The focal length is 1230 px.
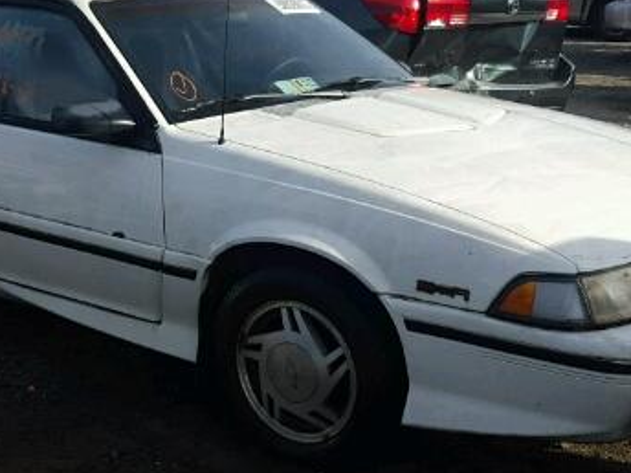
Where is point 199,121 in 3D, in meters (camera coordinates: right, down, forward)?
(-0.40, -0.39, 4.16)

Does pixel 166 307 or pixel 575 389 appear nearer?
pixel 575 389

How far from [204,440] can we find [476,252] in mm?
1265

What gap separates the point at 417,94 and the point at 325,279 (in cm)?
135

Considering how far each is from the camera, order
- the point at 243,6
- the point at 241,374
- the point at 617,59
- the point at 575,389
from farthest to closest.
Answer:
the point at 617,59 > the point at 243,6 > the point at 241,374 > the point at 575,389

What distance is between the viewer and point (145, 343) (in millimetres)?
4217

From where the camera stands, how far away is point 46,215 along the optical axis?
434 cm

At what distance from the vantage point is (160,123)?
412 centimetres

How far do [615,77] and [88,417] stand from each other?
10.5 meters

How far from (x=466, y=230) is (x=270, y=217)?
25.1 inches

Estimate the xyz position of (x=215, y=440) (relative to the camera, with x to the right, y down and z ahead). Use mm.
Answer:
(-338, 690, 4139)

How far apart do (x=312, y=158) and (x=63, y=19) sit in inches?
49.1

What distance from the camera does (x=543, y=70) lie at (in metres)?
7.78

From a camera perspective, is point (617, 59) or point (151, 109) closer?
point (151, 109)

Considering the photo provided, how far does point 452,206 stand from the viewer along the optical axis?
3.54m

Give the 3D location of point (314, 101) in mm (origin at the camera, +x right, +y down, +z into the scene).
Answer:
(-4, -494, 4501)

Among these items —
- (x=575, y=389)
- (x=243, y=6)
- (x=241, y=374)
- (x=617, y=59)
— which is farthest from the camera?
(x=617, y=59)

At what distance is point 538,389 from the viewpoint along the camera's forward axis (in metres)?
3.39

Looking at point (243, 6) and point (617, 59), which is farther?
point (617, 59)

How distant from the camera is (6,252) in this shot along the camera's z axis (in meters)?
4.53

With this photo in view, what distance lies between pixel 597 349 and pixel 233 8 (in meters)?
2.19

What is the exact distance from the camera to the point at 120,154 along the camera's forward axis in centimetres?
413

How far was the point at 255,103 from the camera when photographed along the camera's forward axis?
4.39 m
